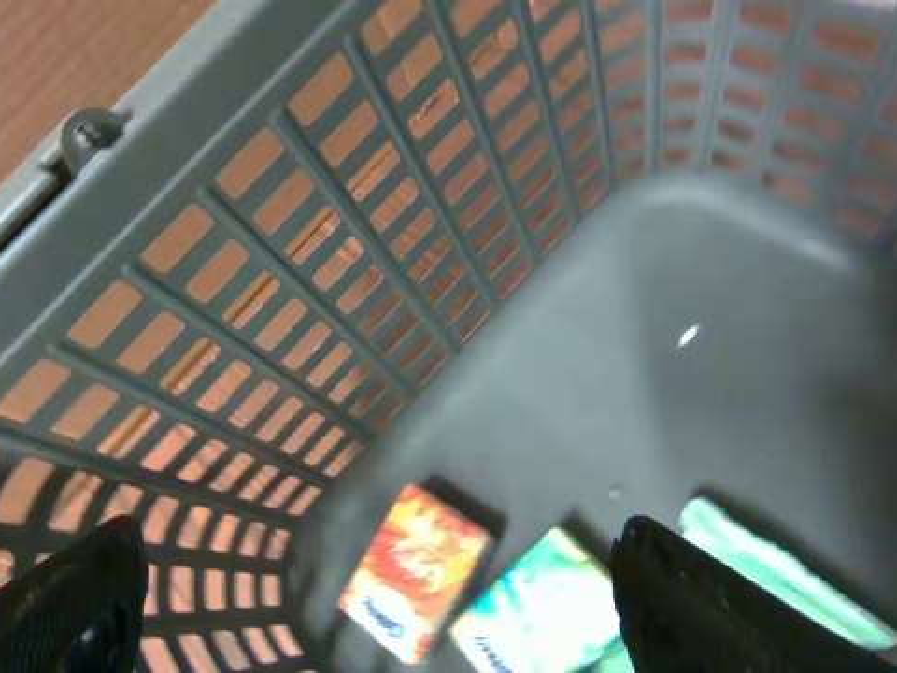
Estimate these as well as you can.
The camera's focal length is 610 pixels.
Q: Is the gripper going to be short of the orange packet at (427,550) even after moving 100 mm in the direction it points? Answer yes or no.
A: Yes
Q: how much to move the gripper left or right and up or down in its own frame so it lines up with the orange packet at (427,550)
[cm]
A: Right: 2.7 cm, down: 16.1 cm
